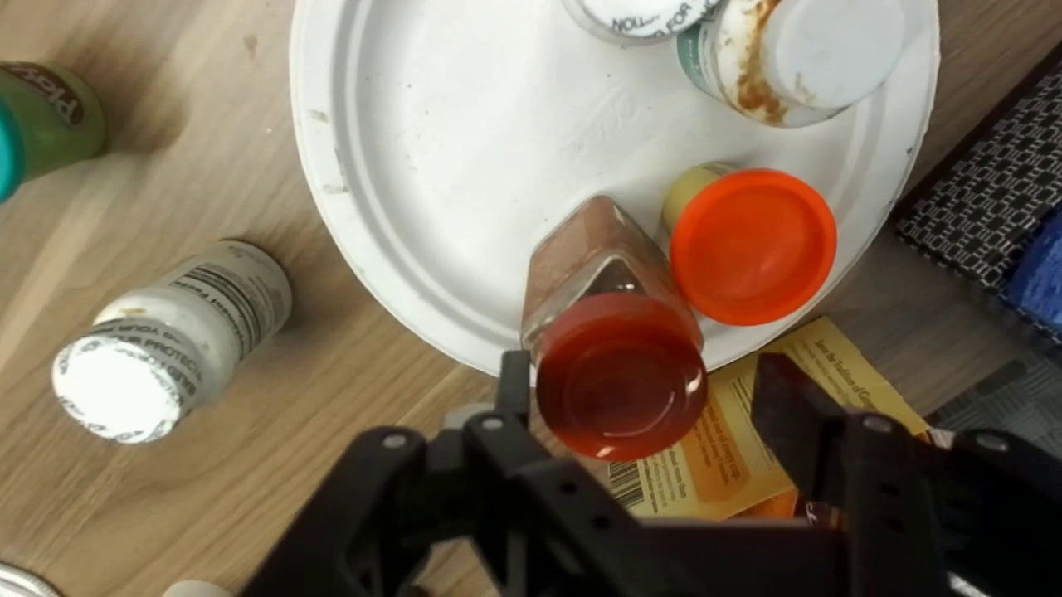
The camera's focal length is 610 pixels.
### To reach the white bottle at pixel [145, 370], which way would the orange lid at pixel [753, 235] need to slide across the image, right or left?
left

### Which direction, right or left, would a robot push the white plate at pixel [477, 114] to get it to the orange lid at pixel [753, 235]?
right

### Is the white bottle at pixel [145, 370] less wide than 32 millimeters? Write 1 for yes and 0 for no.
0

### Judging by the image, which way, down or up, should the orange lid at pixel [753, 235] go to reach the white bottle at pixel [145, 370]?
down

